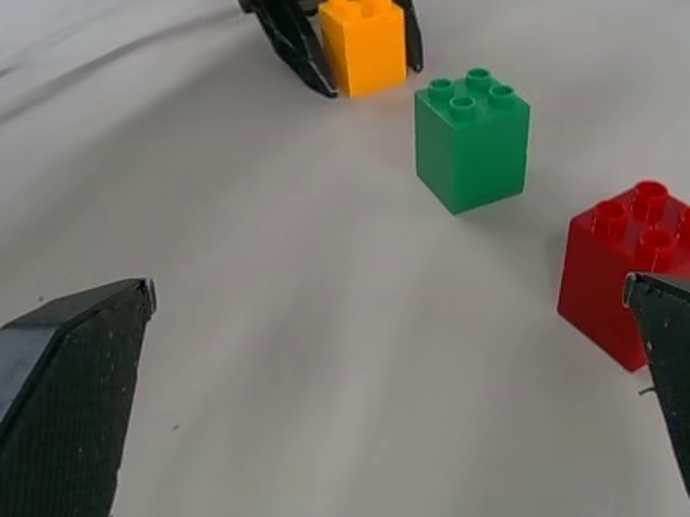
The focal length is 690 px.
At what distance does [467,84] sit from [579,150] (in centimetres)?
6.2

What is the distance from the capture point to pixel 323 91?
1.095 ft

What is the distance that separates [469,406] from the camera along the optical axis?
19.2 centimetres

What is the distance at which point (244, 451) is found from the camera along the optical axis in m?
0.188

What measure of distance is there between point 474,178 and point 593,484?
11.5 cm

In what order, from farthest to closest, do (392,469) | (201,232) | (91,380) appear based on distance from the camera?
(201,232), (392,469), (91,380)

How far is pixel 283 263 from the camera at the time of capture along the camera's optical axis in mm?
245

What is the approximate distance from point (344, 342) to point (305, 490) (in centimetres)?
5.1

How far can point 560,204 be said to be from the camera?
25.4 centimetres

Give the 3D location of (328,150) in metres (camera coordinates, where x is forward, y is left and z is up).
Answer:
(0.299, 0.007, 0.047)

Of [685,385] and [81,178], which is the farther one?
[81,178]

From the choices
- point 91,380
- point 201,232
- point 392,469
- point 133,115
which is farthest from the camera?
point 133,115

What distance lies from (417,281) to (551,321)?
0.046 metres

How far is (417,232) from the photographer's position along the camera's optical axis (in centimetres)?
25.2

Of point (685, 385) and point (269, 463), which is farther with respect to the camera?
point (269, 463)

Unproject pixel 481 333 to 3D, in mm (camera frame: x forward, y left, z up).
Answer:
(211, -42, -23)

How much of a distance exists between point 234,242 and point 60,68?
0.679 ft

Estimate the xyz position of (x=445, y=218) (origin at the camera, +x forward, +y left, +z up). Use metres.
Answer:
(0.255, -0.037, 0.015)

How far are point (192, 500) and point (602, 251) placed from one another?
127 millimetres

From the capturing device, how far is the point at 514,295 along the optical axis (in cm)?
22.2

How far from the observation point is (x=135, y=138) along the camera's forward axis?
1.062ft

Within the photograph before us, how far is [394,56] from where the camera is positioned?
32.8 centimetres
